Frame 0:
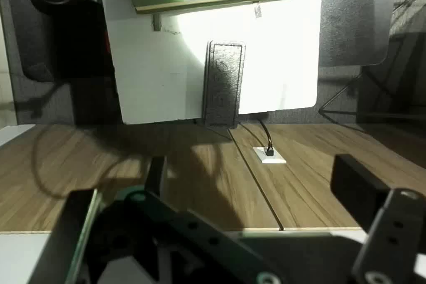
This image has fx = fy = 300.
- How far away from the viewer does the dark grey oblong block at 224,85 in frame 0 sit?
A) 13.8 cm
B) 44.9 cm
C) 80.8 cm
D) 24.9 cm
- B
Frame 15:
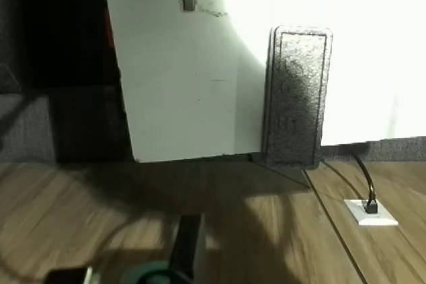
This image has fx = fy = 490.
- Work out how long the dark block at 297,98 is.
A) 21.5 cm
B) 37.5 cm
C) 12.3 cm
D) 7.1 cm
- C
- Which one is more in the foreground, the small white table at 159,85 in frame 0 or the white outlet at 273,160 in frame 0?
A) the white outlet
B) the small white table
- B
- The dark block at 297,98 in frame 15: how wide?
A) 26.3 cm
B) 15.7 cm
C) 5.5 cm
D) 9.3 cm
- C
